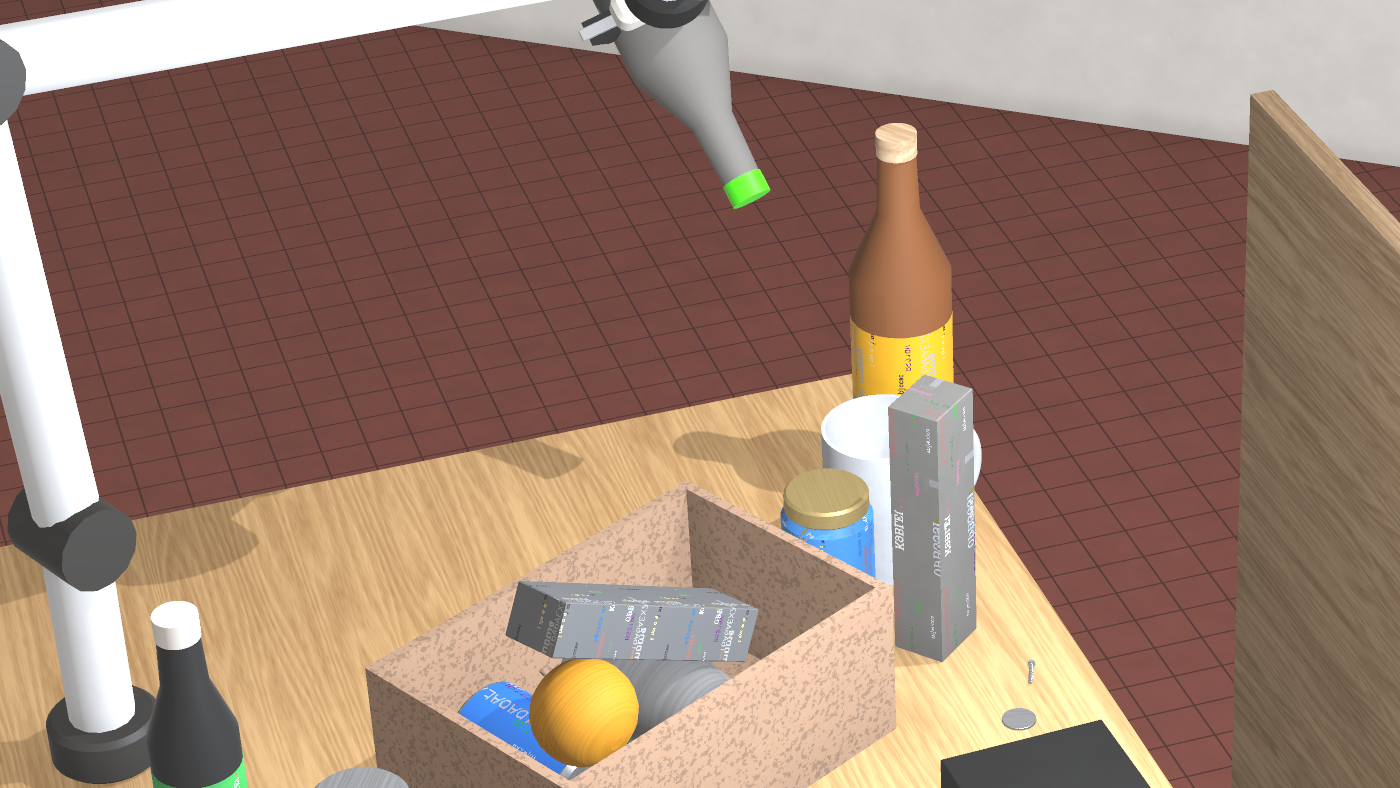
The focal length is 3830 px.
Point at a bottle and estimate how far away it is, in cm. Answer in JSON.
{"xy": [695, 92], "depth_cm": 276.8}
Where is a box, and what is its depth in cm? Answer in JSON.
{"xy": [933, 517], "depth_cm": 266.3}
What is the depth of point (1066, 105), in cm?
501.8
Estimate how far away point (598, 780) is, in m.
2.446
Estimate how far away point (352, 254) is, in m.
4.823
